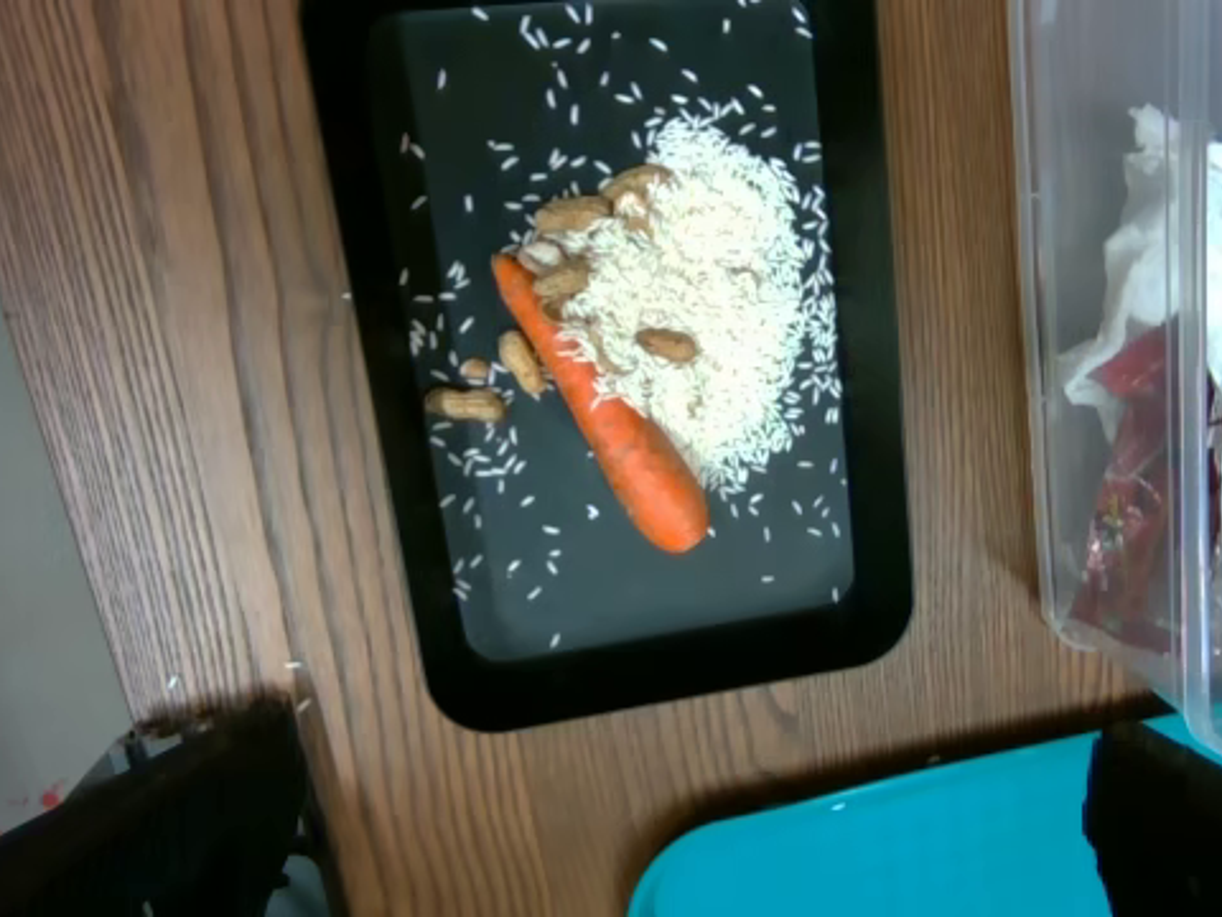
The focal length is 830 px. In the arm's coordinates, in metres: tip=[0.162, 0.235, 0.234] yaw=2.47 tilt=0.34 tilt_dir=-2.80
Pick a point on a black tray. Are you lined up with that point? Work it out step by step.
Black tray: at (647, 627)
Going straight down, the gripper lands at: (583, 448)
Offset right in the image: about 0.025 m
Offset up in the image: about -0.077 m
Image right, in the arm's axes = (cos(yaw), sin(yaw)) = (cos(2.47), sin(2.47)) = (-0.783, 0.622)
Image up, in the arm's axes = (-sin(yaw), cos(yaw)) = (-0.622, -0.783)
Move = offset right * image right + offset up * image up = 0.025 * (-0.783, 0.622) + (-0.077) * (-0.622, -0.783) = (0.028, 0.076) m
Goal = tip + move = (0.162, 0.235) + (0.028, 0.076) = (0.190, 0.311) m
Distance to move = sqrt(0.028^2 + 0.076^2) = 0.081 m
Lined up (within 0.02 m)? 0.081 >= 0.02, so no
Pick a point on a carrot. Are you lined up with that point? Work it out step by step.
Carrot: at (658, 492)
Going straight down, the gripper lands at: (583, 448)
Offset right in the image: about 0.027 m
Offset up in the image: about -0.014 m
Image right, in the arm's axes = (cos(yaw), sin(yaw)) = (cos(2.47), sin(2.47)) = (-0.783, 0.622)
Image up, in the arm's axes = (-sin(yaw), cos(yaw)) = (-0.622, -0.783)
Move = offset right * image right + offset up * image up = 0.027 * (-0.783, 0.622) + (-0.014) * (-0.622, -0.783) = (-0.012, 0.028) m
Goal = tip + move = (0.162, 0.235) + (-0.012, 0.028) = (0.150, 0.263) m
Distance to move = sqrt((-0.012)^2 + 0.028^2) = 0.030 m
Lined up (within 0.02 m)? 0.030 >= 0.02, so no
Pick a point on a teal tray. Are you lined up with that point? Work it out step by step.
Teal tray: at (953, 839)
Going straight down, the gripper lands at: (583, 448)
Offset right in the image: about 0.172 m
Offset up in the image: about -0.193 m
Image right, in the arm's axes = (cos(yaw), sin(yaw)) = (cos(2.47), sin(2.47)) = (-0.783, 0.622)
Image up, in the arm's axes = (-sin(yaw), cos(yaw)) = (-0.622, -0.783)
Move = offset right * image right + offset up * image up = 0.172 * (-0.783, 0.622) + (-0.193) * (-0.622, -0.783) = (-0.015, 0.258) m
Goal = tip + move = (0.162, 0.235) + (-0.015, 0.258) = (0.147, 0.493) m
Distance to move = sqrt((-0.015)^2 + 0.258^2) = 0.258 m
Lined up (within 0.02 m)? 0.258 >= 0.02, so no
